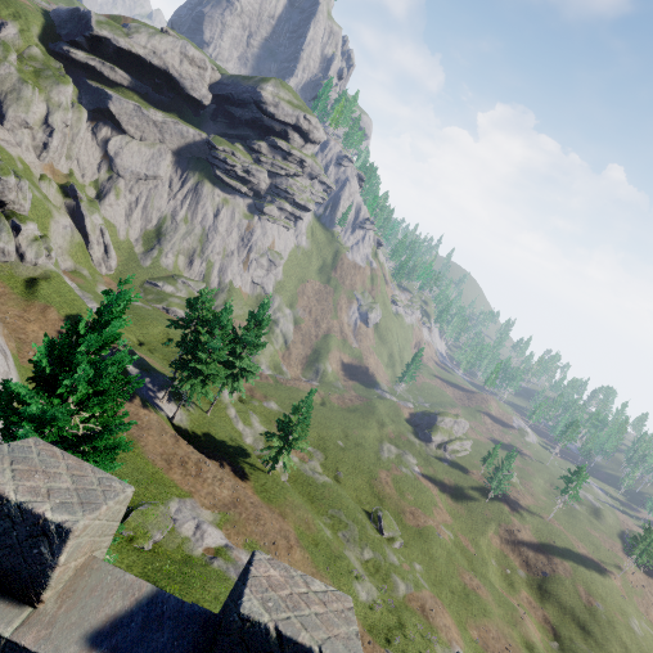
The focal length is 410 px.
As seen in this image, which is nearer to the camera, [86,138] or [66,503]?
[66,503]

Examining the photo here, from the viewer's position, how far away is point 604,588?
208ft

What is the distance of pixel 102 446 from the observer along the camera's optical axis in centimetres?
1409

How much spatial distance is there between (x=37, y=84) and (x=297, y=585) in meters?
79.5

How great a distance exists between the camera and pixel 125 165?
2825 inches

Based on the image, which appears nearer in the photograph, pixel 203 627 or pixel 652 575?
pixel 203 627

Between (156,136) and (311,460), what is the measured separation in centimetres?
6190

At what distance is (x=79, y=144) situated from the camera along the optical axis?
67094 mm

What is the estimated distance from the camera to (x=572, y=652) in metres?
51.4

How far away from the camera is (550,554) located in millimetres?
65776

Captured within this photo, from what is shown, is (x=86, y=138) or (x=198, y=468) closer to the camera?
(x=198, y=468)

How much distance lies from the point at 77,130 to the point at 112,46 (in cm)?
1530

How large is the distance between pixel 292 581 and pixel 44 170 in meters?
73.5

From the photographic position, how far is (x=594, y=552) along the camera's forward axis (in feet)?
235

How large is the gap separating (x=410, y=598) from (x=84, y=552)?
4486 centimetres

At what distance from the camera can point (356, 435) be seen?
70234 millimetres

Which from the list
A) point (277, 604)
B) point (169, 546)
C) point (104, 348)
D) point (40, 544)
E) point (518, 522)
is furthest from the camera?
point (518, 522)

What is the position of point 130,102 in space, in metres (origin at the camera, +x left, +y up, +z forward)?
(32.69, 37.99, 69.35)

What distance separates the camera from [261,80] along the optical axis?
77556 millimetres

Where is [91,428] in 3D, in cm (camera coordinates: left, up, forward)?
(731, -314, 1396)

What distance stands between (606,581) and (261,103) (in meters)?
101

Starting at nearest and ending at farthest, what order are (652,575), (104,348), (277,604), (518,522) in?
(277,604) → (104,348) → (518,522) → (652,575)

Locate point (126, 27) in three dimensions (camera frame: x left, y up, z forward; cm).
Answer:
(3425, 5181, 7018)
